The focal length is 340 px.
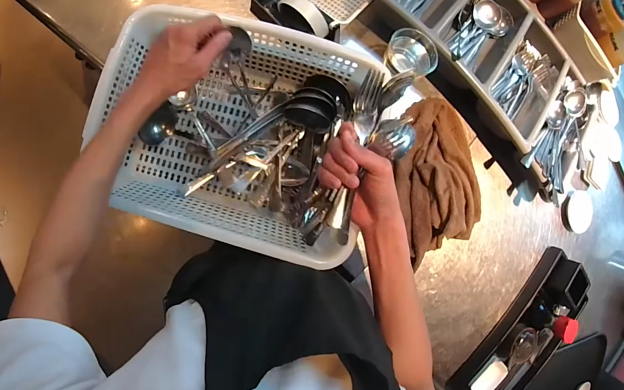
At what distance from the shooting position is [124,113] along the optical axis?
325 millimetres

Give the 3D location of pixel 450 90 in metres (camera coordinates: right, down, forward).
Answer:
(0.258, -0.192, 0.566)

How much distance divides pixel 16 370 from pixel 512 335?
2.446 feet

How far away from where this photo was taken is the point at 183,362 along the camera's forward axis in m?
0.21

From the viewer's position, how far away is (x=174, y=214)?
0.42 m

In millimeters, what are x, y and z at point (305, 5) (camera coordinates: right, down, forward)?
(4, -284, 457)

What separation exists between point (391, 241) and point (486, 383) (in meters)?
0.44

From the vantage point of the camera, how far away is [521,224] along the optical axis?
1.987 feet

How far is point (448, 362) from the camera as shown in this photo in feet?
1.95

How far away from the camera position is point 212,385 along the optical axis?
19.3 centimetres

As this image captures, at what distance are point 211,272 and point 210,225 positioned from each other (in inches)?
2.47

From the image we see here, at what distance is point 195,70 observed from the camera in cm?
34.8

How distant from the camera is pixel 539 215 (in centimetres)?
61.1

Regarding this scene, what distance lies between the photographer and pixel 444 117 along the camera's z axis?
22.04 inches

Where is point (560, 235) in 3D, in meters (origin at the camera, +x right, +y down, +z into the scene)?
(0.575, 0.067, 0.618)
